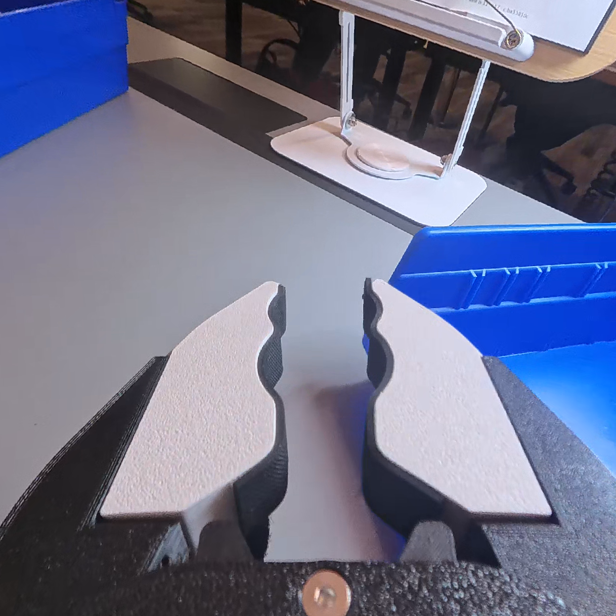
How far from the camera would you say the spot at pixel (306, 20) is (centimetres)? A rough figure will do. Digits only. 176
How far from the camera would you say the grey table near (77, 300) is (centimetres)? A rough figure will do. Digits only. 27
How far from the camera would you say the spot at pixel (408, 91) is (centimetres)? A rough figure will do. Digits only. 292
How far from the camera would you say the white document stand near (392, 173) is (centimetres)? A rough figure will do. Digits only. 45
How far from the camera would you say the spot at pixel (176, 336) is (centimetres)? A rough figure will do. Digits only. 26
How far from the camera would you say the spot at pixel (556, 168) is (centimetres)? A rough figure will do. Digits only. 219
